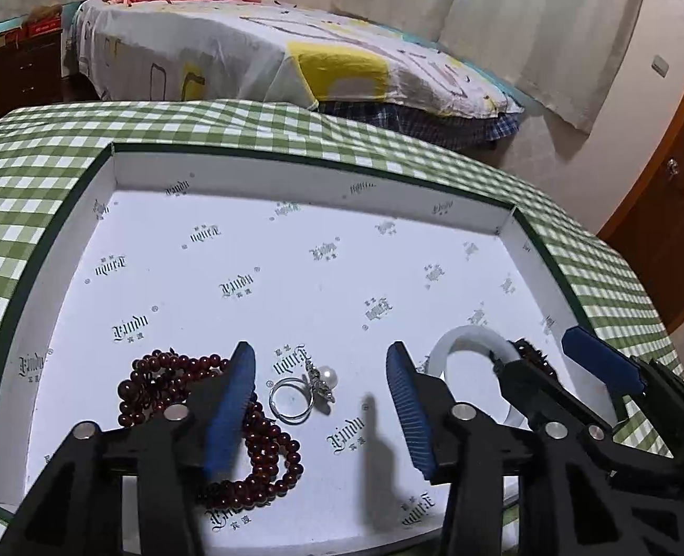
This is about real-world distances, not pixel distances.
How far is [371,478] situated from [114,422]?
0.108 m

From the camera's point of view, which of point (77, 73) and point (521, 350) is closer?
point (521, 350)

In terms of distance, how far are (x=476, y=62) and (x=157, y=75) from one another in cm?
144.3

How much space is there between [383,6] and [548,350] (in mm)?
1950

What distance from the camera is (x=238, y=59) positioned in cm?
38.1

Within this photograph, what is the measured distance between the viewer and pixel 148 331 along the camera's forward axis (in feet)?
0.418

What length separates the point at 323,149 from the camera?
264 millimetres

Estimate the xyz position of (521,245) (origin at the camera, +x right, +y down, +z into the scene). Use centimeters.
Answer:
(15.8, -2.7, 25.3)

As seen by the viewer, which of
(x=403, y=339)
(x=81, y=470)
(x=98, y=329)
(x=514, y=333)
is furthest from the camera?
(x=514, y=333)

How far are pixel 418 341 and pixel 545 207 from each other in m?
0.451

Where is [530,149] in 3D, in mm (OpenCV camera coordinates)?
(971, -642, 1350)

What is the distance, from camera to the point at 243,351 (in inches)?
4.31

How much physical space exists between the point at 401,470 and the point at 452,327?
94 mm

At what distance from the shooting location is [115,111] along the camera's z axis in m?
0.236

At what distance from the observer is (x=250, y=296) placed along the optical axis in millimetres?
158

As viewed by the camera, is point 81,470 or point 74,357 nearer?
point 81,470

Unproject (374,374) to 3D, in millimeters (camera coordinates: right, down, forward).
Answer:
(16, 46, 151)

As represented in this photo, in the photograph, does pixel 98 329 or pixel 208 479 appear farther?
pixel 98 329

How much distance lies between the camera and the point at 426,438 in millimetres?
74

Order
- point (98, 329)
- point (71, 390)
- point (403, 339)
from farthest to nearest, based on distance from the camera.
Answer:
point (403, 339)
point (98, 329)
point (71, 390)

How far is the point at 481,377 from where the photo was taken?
16.9 centimetres

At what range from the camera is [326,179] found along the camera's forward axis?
0.212 m

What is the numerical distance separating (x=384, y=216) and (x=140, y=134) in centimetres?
21.9
